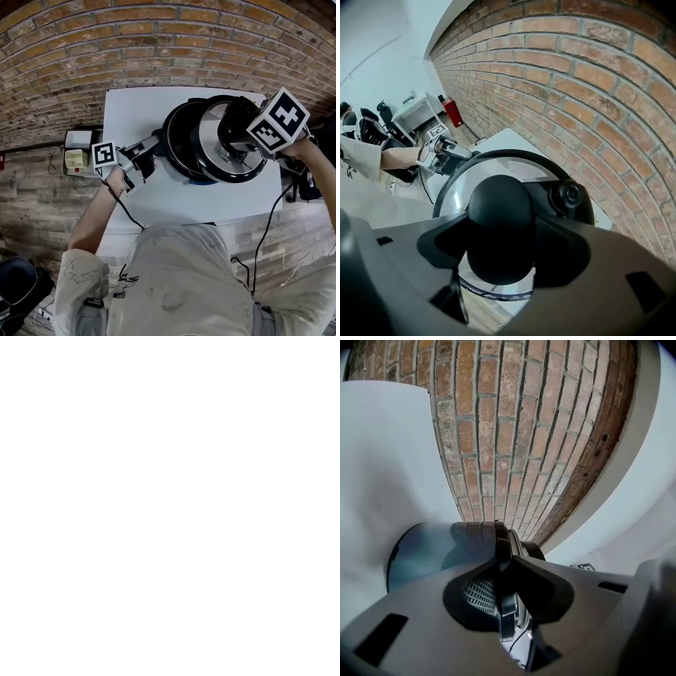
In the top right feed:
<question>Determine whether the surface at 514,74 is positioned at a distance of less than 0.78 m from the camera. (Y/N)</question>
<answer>Y.</answer>
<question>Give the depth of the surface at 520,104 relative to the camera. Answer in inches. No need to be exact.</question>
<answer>16</answer>
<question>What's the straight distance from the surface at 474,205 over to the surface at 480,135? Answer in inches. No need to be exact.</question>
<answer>52</answer>
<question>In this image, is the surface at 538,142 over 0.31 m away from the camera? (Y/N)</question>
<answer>Y.</answer>
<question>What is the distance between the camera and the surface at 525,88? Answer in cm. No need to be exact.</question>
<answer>33</answer>
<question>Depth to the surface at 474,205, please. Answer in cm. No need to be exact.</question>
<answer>9</answer>
